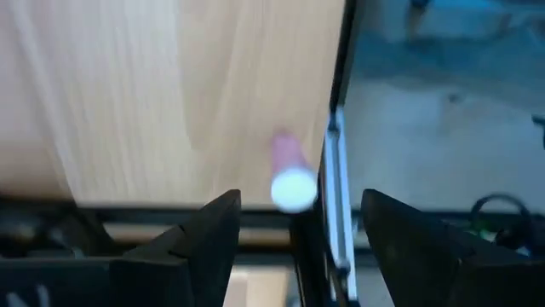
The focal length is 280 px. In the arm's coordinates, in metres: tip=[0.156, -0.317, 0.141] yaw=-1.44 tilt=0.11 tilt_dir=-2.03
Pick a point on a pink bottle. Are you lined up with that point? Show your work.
Pink bottle: at (290, 173)
Going straight down, the gripper lands at: (276, 126)
Error right in the picture: about 0.002 m
Error up in the picture: about -0.008 m
Picture right, in the arm's axes = (cos(yaw), sin(yaw)) = (cos(-1.44), sin(-1.44)) = (0.130, -0.991)
Picture up, in the arm's axes = (-sin(yaw), cos(yaw)) = (0.991, 0.130)
Move = error right * picture right + error up * picture up = 0.002 * (0.130, -0.991) + (-0.008) * (0.991, 0.130) = (-0.008, -0.003) m
Target = tip + move = (0.156, -0.317) + (-0.008, -0.003) = (0.148, -0.320) m
Distance to move = sqrt((-0.008)^2 + (-0.003)^2) = 0.009 m
Lined up (within 0.02 m)? 0.009 < 0.02, so yes
